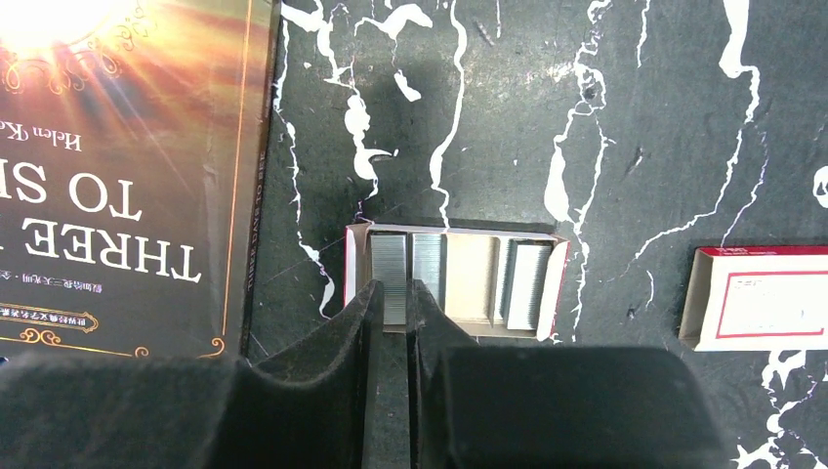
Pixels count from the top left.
<question>Relative to where the hand is now, is the red-and-white box at (757, 290) left or right?</question>
<answer>right</answer>
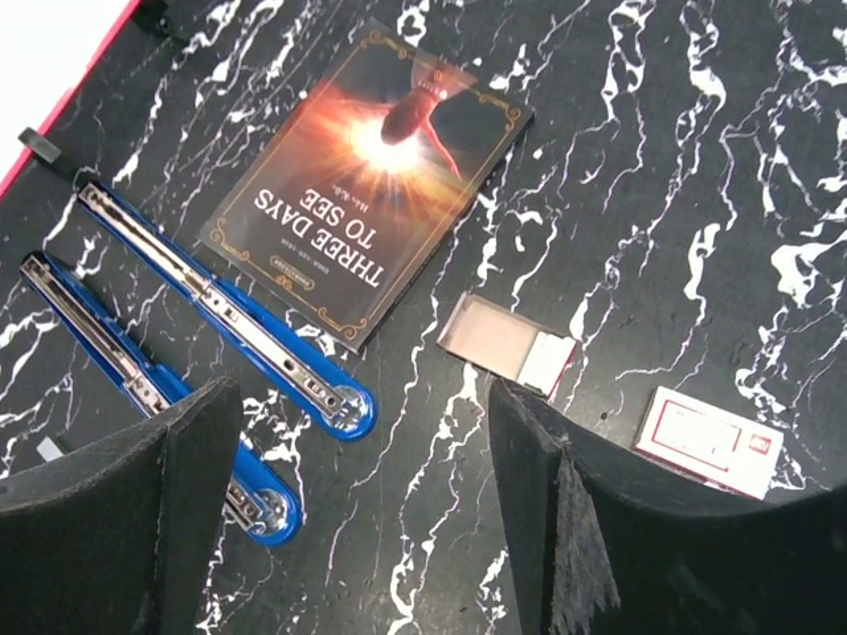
<question>Relative to where the hand is now, is the book at (334, 218) left or right?</question>
<answer>left</answer>
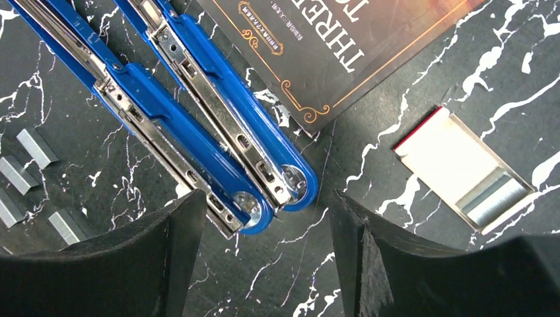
<question>Relative to where the hand is now, is the book at (321, 47) left or right?</question>
<answer>right</answer>
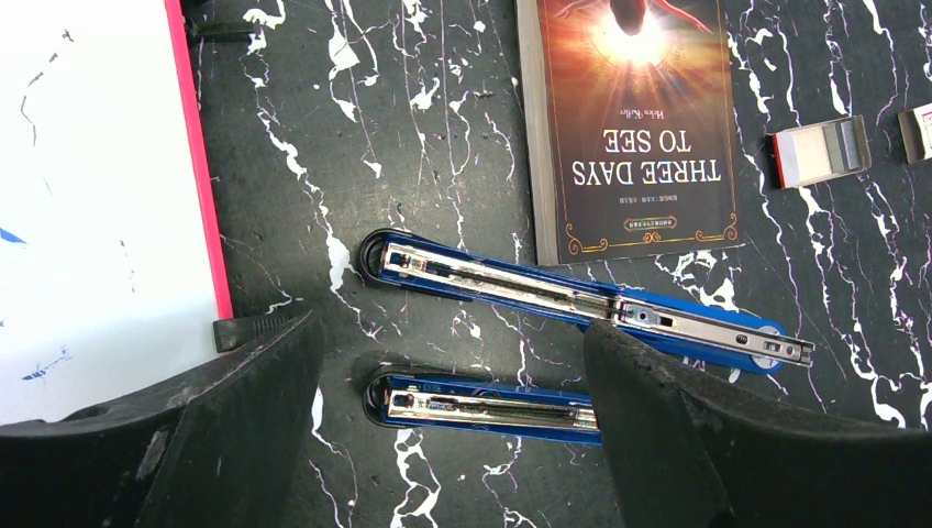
<question>Relative to where the hand is now, is the whiteboard at (108, 296) left or right?</question>
<answer>left</answer>
